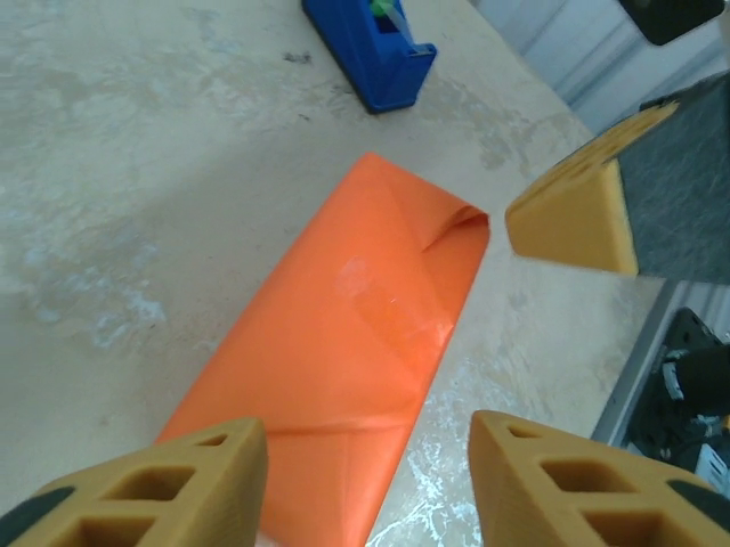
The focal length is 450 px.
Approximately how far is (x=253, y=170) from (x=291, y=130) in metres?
0.059

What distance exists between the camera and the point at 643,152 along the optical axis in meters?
0.126

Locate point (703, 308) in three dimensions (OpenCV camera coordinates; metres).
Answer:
(0.411, 0.045, 0.527)

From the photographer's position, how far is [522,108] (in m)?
0.548

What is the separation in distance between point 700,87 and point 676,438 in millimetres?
389

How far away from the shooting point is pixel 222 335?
0.291 metres

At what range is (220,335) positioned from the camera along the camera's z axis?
0.291 metres

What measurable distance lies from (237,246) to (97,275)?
9.1 centimetres

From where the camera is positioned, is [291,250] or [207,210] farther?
[207,210]

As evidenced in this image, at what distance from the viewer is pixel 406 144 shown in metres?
0.436

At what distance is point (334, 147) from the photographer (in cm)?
39.7

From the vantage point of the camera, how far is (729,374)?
38.4 cm

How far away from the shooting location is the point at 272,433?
135 millimetres

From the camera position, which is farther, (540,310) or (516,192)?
(516,192)

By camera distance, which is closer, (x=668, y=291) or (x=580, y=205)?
(x=580, y=205)

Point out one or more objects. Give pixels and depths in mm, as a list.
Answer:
- blue tape dispenser [372, 46]: 402 mm
- bright orange paper [343, 332]: 154 mm

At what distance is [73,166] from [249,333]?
0.233 meters

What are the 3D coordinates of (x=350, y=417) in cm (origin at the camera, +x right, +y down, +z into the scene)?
(-0.3, 4.7, 14.3)
